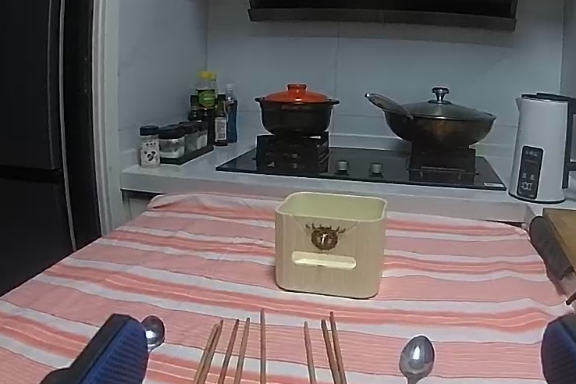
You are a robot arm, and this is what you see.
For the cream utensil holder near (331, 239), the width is 16.1cm.
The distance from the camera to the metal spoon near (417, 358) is 52.6cm.
